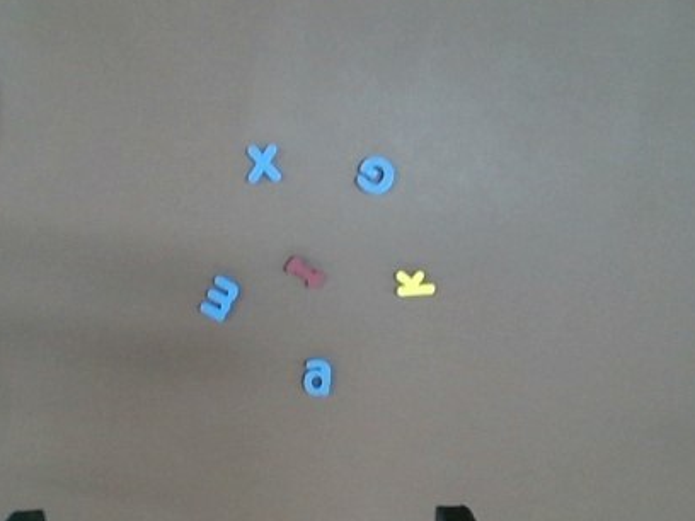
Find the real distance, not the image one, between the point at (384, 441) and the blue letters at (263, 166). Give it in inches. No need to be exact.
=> 11
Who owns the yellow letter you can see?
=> I can't tell who owns it from the picture.
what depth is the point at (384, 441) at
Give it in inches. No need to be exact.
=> 24
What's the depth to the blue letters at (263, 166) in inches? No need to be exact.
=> 23
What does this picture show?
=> It shows six small coloured letter shapes spread out on a plain greyish-brown surface.
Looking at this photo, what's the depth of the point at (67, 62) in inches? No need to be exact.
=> 22
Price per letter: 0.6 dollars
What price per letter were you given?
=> 0.6 dollars
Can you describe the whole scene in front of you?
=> I see a plain greyish-brown surface with six letter-shaped pieces scattered near the middle. Four are blue, one is yellow and one is dark red. Two dark shapes, probably the tips of my gripper, poke in at the bottom edge.
